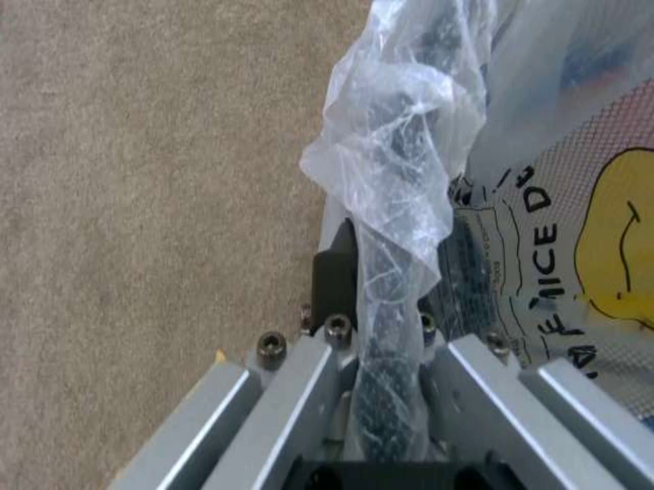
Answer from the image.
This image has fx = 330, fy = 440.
### what depth is point [159, 133] at
A: 0.360 meters
B: 0.751 meters
A

### the crinkly plastic liner located at [396, 176] further from lens than point [283, 204]
A: No
B: Yes
A

### Give the depth of point [69, 50] relative to the camera.
A: 0.199 meters
B: 0.360 meters
B

### What's the camera's distance to point [90, 77]?
A: 0.357 meters
B: 0.107 meters
C: 0.195 meters
D: 0.058 meters
A

